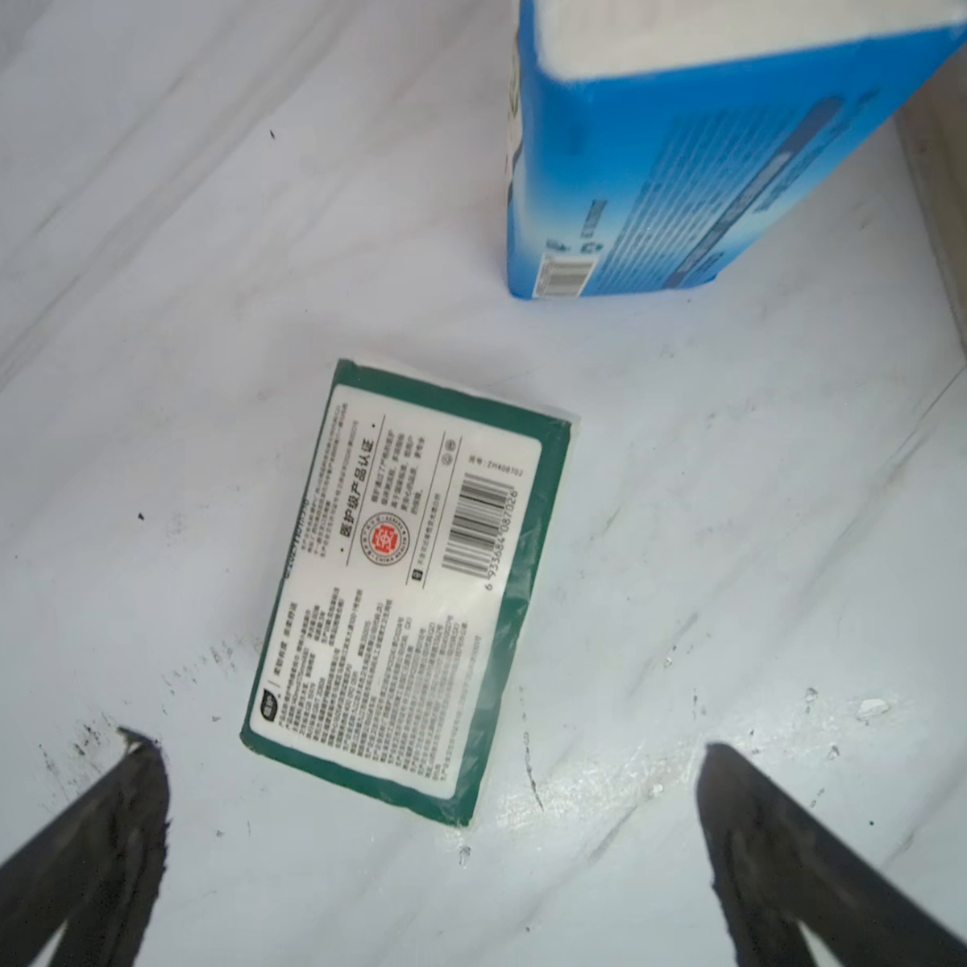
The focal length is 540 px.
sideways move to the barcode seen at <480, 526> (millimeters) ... 16 right
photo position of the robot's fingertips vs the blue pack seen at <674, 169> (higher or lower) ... lower
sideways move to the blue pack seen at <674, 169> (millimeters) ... 61 right
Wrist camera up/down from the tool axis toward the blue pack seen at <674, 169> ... up
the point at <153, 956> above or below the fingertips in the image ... below
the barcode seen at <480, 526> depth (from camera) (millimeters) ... 187
